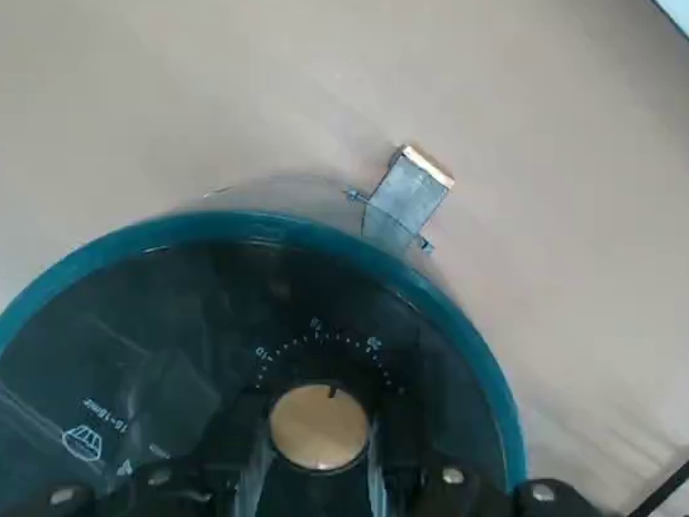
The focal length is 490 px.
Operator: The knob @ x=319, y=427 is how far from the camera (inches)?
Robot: about 5.8 in
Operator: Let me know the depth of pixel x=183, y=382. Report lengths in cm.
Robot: about 16.7 cm
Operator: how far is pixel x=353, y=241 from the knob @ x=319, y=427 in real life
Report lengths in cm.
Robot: about 5.9 cm
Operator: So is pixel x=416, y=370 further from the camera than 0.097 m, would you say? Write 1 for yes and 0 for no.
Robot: 1
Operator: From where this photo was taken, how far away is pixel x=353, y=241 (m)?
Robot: about 0.161 m
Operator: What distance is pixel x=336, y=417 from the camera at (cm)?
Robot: about 14.6 cm
